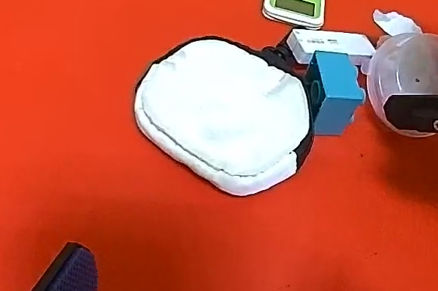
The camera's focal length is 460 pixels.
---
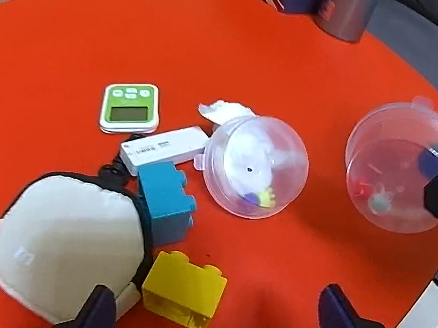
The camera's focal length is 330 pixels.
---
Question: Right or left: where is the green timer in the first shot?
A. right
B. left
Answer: A. right

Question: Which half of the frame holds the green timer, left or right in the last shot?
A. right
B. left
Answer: B. left

